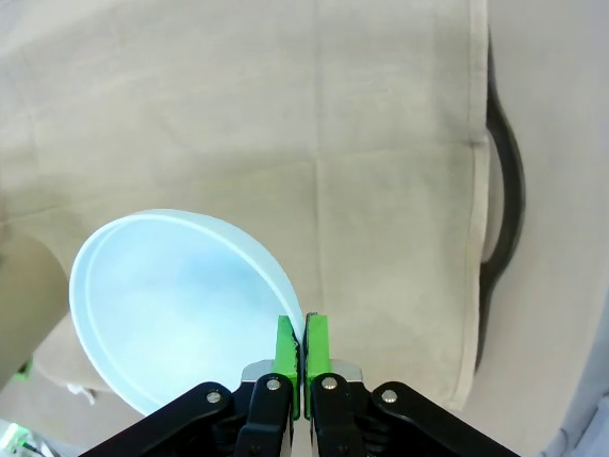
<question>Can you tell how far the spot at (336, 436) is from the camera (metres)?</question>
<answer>0.084 metres</answer>
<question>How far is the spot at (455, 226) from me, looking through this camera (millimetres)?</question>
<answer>228 millimetres</answer>
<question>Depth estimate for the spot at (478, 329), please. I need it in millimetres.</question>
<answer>236 millimetres</answer>
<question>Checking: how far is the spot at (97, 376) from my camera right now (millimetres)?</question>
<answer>295 millimetres</answer>
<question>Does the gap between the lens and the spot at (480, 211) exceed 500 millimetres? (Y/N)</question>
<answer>N</answer>
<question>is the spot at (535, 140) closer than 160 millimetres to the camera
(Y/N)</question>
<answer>N</answer>
